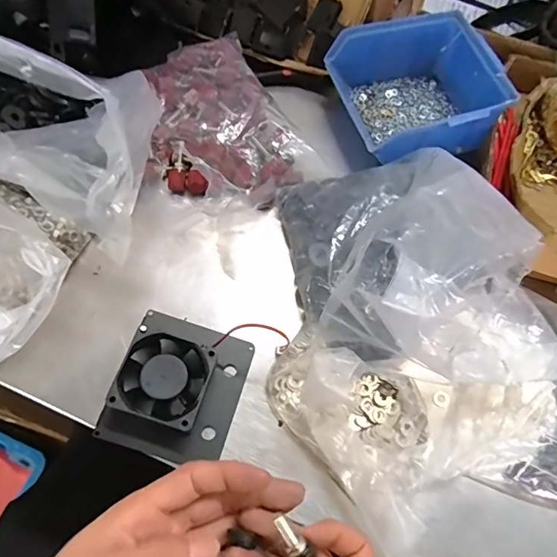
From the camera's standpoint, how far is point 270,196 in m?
0.40

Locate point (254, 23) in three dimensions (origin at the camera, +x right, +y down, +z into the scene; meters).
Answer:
(-0.025, -0.256, 0.471)

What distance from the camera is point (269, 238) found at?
0.41 m

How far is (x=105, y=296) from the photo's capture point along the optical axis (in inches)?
14.82

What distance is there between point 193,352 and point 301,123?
10.28 inches

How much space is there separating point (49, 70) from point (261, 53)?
26.3cm

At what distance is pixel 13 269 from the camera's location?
346 mm

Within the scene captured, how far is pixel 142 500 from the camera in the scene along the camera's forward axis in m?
0.24

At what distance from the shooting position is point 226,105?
1.422 ft

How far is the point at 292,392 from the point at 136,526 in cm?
13.8

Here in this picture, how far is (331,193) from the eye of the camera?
0.37 metres

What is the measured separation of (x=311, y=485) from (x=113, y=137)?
26.7cm

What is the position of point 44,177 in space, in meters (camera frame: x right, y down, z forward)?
(-0.165, -0.071, 0.325)

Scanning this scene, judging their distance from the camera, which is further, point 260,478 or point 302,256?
point 302,256

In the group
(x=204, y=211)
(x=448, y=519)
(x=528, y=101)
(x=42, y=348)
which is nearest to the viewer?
(x=448, y=519)

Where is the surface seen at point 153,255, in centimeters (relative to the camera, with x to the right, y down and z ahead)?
(-10.7, -1.9, 38.9)

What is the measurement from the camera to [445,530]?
0.30 m

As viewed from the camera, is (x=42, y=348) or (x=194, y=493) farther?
(x=42, y=348)

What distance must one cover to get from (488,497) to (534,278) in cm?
18.6

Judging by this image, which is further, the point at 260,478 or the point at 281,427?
the point at 281,427

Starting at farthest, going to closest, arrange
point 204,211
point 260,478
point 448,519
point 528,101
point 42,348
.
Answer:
point 528,101 → point 204,211 → point 42,348 → point 448,519 → point 260,478

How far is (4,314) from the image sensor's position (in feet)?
1.04

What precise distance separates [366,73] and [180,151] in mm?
207
